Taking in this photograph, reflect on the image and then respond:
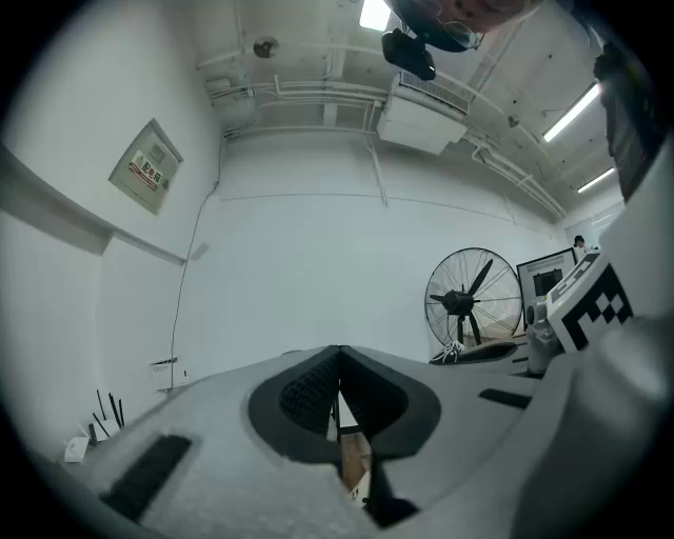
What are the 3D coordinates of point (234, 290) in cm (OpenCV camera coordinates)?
(-86.0, 18.7, 117.9)

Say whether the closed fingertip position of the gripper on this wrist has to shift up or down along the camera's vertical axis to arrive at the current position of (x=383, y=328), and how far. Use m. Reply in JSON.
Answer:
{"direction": "down", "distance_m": 0.453}

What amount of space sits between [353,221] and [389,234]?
37.1 centimetres

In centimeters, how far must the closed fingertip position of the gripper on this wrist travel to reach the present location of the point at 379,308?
125.2

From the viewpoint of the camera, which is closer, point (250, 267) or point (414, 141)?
point (250, 267)

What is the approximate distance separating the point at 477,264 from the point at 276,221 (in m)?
1.75

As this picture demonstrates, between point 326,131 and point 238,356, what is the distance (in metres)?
2.72

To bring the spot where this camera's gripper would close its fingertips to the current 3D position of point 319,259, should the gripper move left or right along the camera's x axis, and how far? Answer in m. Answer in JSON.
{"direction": "left", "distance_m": 0.164}

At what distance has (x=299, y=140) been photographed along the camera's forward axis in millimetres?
1753

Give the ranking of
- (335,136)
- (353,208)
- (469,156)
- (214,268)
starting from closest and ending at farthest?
(214,268) < (353,208) < (335,136) < (469,156)

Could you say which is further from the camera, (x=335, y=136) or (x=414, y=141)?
(x=335, y=136)

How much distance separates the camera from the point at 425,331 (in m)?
1.27

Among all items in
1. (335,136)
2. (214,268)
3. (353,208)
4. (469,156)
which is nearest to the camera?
(214,268)

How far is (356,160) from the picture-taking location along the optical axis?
5.731ft

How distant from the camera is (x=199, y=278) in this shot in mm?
1158

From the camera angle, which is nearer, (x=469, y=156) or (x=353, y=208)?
(x=353, y=208)

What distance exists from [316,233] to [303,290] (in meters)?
0.52

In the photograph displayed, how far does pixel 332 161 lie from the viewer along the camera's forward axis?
1.70 meters

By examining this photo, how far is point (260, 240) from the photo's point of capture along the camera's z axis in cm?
132.8

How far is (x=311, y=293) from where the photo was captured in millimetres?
1253

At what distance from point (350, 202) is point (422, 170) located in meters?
1.33

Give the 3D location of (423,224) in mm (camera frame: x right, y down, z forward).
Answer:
(943, -472, 1592)

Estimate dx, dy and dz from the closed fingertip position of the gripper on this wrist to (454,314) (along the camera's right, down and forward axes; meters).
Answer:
(0.782, 0.264, 0.807)

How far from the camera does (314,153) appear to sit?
5.594 ft

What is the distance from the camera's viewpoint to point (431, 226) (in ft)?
5.25

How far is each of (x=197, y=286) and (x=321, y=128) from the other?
7.624 feet

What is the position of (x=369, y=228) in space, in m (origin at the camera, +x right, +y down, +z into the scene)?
(0.299, -0.372, 1.485)
